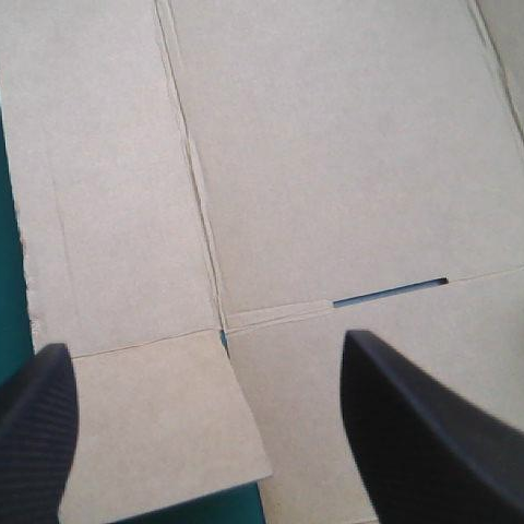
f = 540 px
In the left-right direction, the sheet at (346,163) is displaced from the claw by 85mm right.
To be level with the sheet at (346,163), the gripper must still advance 204mm.
